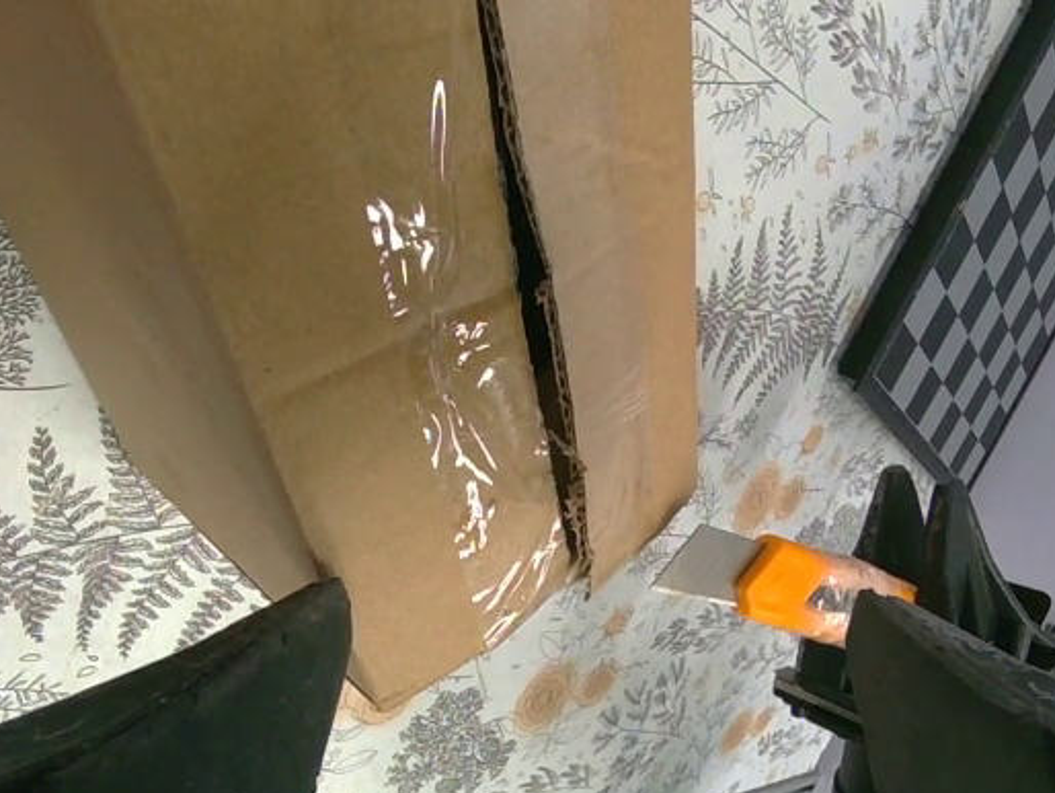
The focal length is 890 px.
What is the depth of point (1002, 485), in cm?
81.3
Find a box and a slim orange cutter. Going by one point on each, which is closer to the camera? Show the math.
Box: pixel (343, 200), depth ≈ 11.8 cm
Slim orange cutter: pixel (785, 584), depth ≈ 23.0 cm
Comparison: 11.8 < 23.0
Closer: box
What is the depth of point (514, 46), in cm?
12.6
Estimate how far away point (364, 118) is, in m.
0.116
